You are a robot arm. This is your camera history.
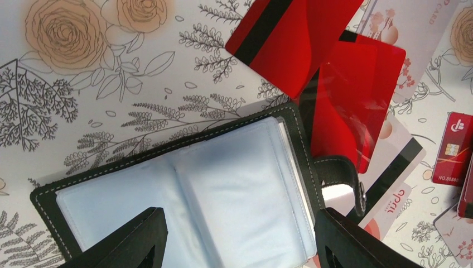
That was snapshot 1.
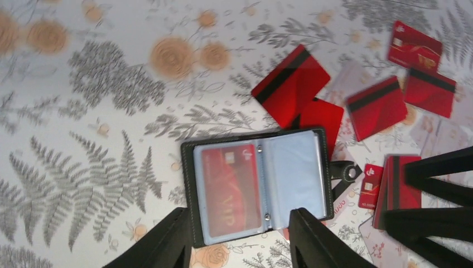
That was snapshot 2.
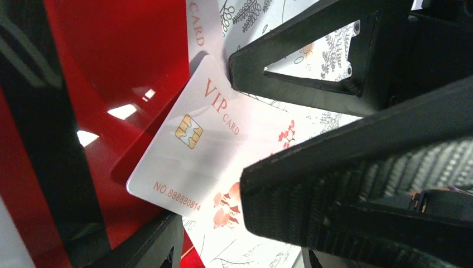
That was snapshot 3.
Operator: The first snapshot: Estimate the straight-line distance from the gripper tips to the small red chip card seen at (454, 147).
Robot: 181 mm.
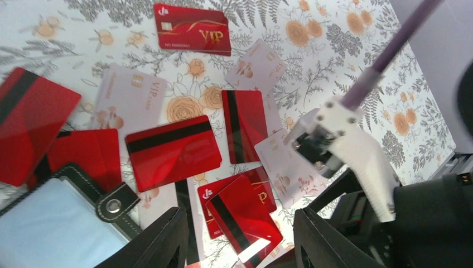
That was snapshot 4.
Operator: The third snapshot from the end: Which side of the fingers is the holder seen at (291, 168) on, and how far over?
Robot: 52 mm to the right.
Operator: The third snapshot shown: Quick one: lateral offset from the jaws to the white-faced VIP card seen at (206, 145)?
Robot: 15 mm to the left.
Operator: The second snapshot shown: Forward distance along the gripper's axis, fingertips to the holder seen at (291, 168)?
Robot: 143 mm.
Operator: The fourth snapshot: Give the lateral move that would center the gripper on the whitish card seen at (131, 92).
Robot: 107 mm to the left.
